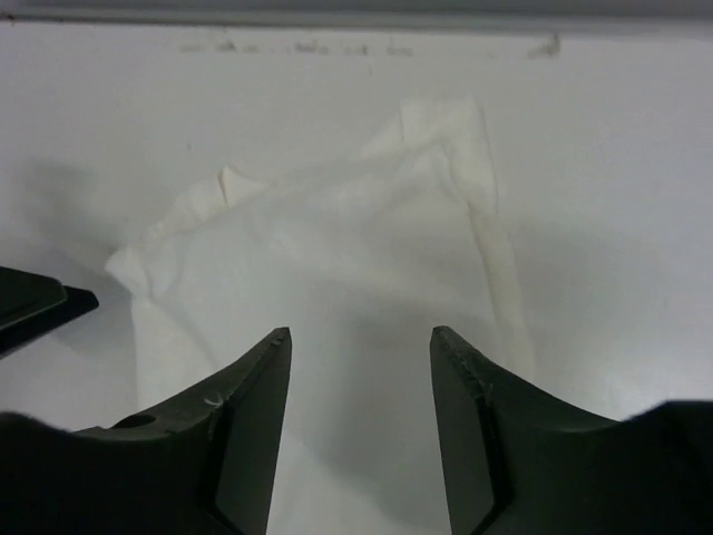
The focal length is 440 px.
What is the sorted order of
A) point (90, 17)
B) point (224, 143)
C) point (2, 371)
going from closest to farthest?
point (224, 143) → point (2, 371) → point (90, 17)

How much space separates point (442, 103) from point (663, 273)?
0.486 ft

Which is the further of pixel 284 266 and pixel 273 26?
pixel 273 26

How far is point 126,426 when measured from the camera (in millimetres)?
71

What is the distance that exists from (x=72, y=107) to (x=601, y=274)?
1.542 ft

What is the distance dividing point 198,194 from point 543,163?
0.239 meters

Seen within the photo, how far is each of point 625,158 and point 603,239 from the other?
0.042 metres

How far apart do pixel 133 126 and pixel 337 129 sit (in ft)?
0.662

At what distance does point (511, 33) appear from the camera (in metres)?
0.251

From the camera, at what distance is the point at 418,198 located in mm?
256

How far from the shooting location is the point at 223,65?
339mm

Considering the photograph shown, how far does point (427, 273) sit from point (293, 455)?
5.25 inches

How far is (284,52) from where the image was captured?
0.315 metres

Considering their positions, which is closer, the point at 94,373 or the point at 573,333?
the point at 573,333

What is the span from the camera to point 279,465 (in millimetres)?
262

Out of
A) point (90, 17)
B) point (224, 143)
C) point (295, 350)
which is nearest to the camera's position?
point (295, 350)

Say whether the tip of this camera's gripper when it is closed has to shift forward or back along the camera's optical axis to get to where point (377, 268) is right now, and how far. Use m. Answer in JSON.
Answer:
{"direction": "forward", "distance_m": 0.111}

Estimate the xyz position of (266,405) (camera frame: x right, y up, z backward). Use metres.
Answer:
(-0.024, -0.033, -0.108)

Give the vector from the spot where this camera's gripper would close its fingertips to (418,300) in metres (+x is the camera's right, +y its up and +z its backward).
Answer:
(0.034, 0.006, -0.098)

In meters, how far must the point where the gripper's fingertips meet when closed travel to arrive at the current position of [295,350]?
0.133

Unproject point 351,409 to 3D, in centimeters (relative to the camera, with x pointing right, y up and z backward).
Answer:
(-0.6, -8.0, -25.1)

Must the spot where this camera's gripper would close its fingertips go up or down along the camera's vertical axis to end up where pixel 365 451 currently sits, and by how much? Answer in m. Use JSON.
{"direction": "down", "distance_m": 0.078}

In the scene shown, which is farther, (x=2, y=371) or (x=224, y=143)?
(x=2, y=371)

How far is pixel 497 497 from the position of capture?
71mm

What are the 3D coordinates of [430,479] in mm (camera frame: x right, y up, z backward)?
(36, -109, -227)

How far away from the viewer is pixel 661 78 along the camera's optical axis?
0.705 feet

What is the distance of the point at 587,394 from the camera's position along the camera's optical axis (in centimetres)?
20.6
